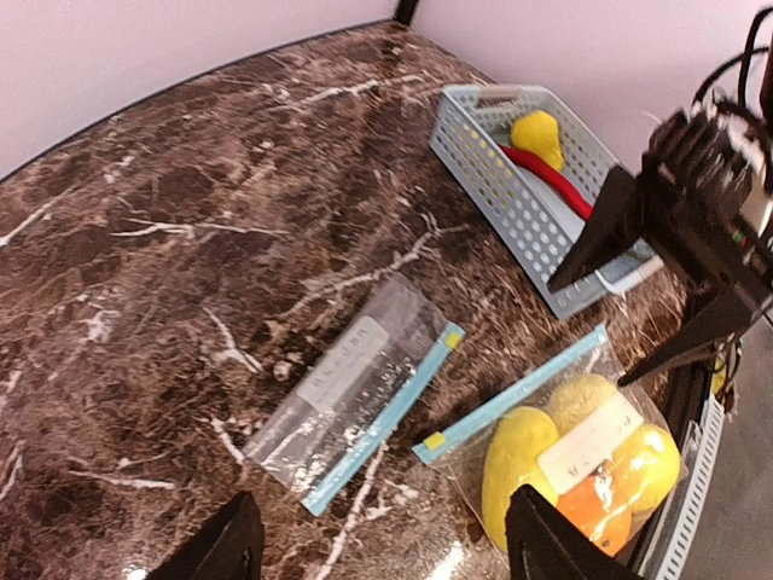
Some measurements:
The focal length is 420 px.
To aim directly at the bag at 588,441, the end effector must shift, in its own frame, down.
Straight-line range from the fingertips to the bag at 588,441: 243 mm.
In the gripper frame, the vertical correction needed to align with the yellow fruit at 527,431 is 122 mm down.
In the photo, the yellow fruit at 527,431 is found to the right of the gripper.
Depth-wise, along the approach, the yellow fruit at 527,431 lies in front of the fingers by 154 mm.
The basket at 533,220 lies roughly 355 mm from the fingertips.
